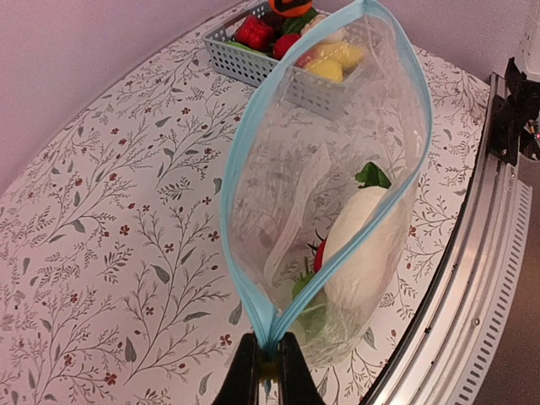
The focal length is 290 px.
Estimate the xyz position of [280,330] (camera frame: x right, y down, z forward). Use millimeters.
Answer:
(4, 43, 88)

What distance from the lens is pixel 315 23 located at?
43.2 centimetres

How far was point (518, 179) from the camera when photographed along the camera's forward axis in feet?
1.241

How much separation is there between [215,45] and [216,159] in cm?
22.0

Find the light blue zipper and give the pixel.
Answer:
(236, 168)

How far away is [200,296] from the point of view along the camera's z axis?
32.9cm

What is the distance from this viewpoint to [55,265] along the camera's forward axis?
354 mm

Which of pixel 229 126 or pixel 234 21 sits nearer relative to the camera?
pixel 229 126

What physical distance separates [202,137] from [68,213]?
26.0 cm

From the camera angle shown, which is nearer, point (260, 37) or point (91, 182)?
point (91, 182)

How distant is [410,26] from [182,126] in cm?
62.2

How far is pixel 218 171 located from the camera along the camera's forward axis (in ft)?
1.363

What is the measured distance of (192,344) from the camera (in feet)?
0.987

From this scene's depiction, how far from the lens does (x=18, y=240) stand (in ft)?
1.236

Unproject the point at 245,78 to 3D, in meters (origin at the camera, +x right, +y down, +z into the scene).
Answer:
(-0.039, -0.219, 0.494)

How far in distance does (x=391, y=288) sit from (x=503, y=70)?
654 millimetres

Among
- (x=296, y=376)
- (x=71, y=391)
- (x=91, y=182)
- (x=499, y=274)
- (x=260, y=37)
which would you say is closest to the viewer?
(x=296, y=376)

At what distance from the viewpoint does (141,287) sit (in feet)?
1.105

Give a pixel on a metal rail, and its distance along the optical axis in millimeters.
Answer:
(473,253), 327 millimeters
